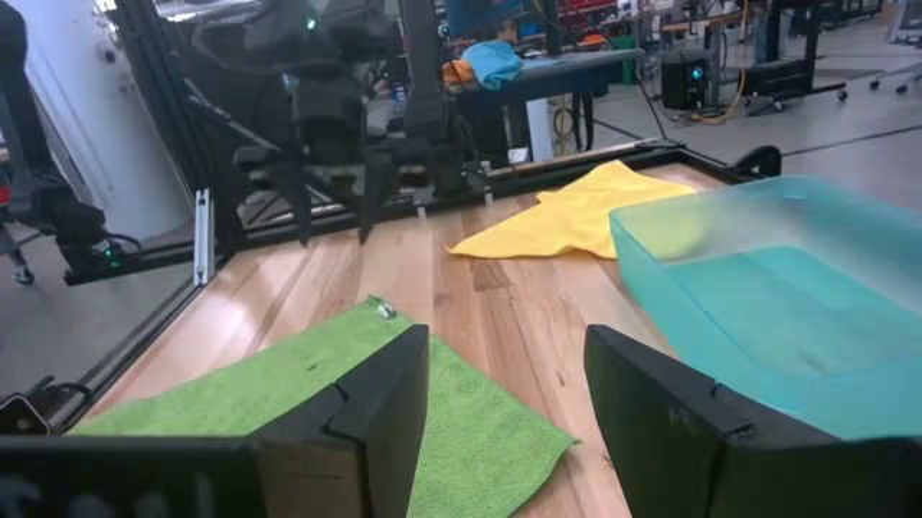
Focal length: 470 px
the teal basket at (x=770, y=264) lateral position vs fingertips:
right: 270 millimetres
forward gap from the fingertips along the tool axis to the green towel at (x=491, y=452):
135 millimetres
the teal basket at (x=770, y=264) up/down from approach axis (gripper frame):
down: 95 millimetres
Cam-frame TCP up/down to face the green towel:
down
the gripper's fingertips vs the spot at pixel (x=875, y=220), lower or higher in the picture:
lower
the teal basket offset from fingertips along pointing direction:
301 millimetres
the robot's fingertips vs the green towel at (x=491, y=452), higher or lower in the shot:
higher
